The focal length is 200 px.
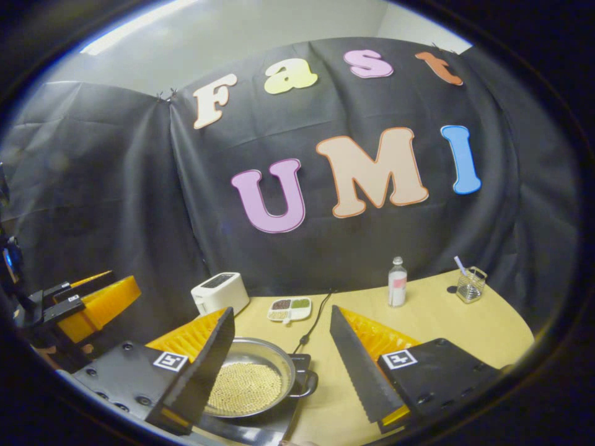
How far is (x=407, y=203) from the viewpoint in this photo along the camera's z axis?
2.105 ft

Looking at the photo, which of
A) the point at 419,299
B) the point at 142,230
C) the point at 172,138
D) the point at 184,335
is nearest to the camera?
the point at 184,335

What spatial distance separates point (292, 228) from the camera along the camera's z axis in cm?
77.5

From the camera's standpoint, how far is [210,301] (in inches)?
22.31

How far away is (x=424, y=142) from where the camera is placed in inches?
22.55

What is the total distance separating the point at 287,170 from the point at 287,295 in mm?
609

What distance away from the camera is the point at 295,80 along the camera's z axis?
2.107ft

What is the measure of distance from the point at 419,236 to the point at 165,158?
1.198 metres

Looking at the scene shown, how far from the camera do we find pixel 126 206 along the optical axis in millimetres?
570

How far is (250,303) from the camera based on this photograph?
0.740 m

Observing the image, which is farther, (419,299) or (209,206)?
(209,206)

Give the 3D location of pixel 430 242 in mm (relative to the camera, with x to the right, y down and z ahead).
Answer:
(516, 80, 648)

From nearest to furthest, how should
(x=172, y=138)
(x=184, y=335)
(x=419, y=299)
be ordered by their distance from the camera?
(x=184, y=335) < (x=419, y=299) < (x=172, y=138)

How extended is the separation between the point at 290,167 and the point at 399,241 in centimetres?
51.5

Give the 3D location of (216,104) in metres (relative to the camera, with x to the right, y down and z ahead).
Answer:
(-0.379, -0.662, 0.759)

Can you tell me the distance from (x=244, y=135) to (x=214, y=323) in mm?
827

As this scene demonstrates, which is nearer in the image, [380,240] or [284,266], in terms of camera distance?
[380,240]

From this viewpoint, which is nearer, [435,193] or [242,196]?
[435,193]

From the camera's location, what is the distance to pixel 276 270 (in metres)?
0.831

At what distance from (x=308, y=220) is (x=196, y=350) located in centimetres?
68.9

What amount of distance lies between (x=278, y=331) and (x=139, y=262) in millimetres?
615

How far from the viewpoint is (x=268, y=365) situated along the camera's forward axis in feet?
0.993

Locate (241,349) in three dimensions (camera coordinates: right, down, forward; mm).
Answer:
(-113, 302, 332)
